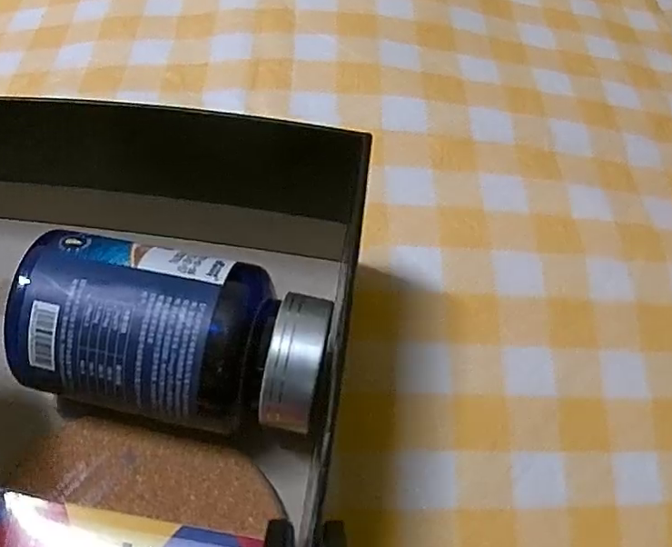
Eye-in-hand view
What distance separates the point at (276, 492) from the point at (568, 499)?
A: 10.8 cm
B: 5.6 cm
A
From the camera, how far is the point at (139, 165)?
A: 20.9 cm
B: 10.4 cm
A
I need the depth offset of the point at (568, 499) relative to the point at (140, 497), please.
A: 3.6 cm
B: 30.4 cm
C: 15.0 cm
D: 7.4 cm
A
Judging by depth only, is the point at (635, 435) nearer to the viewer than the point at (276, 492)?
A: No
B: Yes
A
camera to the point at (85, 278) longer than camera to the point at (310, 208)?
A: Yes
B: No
B
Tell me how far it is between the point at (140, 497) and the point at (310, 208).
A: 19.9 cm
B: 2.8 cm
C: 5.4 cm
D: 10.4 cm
D
